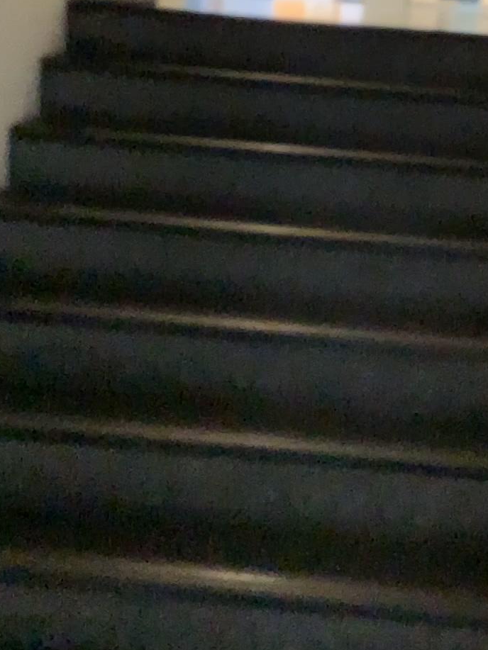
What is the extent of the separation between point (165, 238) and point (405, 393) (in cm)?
76

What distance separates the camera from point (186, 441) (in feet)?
8.15

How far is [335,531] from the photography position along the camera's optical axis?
239cm

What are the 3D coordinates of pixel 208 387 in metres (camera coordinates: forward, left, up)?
(2.59, 0.08, -0.14)

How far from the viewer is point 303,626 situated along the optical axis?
221cm

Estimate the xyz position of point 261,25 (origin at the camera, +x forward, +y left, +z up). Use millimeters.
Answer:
(3512, -51, 932)

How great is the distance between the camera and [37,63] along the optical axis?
3.27m

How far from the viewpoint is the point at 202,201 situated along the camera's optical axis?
119 inches

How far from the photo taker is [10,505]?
2441 mm

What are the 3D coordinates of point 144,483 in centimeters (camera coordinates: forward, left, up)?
(245, 20, -32)

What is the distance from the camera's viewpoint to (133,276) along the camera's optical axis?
283cm

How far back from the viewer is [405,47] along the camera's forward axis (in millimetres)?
3464

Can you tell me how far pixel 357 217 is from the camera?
3015 millimetres
